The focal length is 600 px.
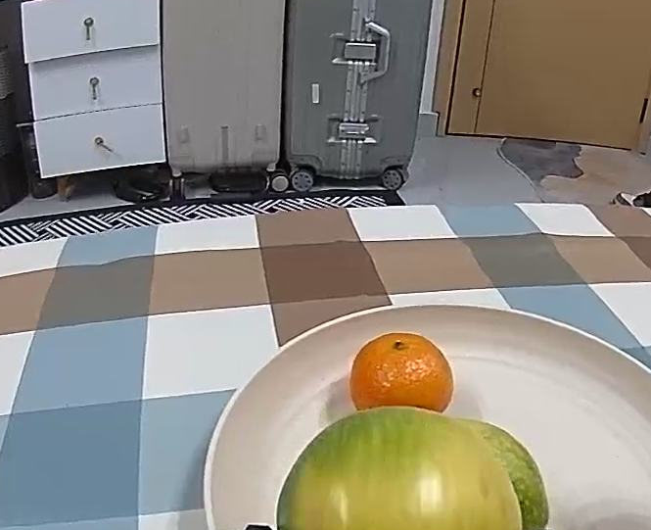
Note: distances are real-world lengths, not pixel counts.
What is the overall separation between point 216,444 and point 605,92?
235.0 centimetres

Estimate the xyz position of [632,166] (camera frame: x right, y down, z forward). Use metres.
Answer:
(1.180, -0.435, 2.136)

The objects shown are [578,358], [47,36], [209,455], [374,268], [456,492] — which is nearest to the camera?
[456,492]

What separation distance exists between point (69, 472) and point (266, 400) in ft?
0.296

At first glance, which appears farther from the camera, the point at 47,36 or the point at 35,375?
the point at 47,36

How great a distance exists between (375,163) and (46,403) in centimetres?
136.0

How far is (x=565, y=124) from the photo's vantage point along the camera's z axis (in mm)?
2190

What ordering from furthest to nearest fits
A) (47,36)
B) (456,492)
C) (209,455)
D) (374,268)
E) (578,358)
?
(47,36), (374,268), (578,358), (209,455), (456,492)

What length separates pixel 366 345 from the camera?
27.3 centimetres

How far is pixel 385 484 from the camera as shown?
99 mm

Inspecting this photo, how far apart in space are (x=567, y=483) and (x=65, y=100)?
5.056 feet

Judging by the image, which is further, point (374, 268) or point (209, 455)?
point (374, 268)

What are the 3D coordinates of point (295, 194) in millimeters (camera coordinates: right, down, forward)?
(-82, -188, 1593)

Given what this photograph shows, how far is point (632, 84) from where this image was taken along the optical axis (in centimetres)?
211.8

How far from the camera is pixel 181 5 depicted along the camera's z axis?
52.80 inches

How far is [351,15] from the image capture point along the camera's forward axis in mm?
1364

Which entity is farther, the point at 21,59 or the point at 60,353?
the point at 21,59

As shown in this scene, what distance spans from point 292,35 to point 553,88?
117.7 cm

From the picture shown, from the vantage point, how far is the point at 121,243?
39.6 centimetres

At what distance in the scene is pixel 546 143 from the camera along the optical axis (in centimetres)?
222.3

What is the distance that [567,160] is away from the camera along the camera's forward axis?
6.816 ft

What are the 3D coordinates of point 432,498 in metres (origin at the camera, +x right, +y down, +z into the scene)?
(0.018, 0.040, 0.097)

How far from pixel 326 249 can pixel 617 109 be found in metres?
2.215
